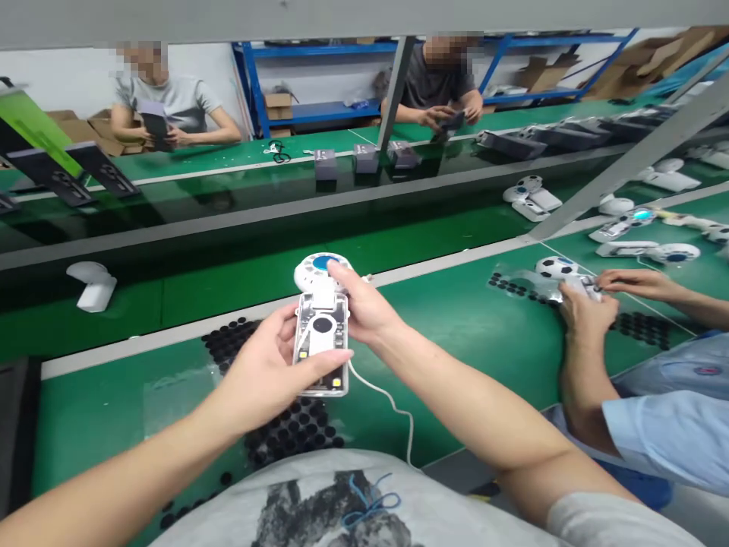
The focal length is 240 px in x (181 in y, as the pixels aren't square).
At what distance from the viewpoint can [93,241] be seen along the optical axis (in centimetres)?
51.5

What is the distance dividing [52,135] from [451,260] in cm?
149.3

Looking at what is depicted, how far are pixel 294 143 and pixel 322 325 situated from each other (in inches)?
50.03

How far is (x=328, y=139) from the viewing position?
1.12m

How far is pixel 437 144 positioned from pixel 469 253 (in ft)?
3.69

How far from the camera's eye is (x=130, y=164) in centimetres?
98.2

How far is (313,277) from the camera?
22.7 cm

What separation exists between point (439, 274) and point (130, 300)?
2.359 ft

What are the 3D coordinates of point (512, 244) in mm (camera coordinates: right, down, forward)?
(388, -106, 712)

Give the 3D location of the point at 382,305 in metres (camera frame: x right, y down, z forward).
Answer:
(0.015, 0.042, 0.241)

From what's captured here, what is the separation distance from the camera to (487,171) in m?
1.03

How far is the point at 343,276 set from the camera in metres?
0.22

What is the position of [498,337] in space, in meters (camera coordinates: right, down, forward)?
(0.251, 0.164, 0.511)

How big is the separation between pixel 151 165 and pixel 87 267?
3.380 ft

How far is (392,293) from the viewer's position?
55.4 cm

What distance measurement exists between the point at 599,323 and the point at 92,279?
3.251 feet

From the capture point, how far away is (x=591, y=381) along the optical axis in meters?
0.43

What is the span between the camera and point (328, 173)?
33.65 inches
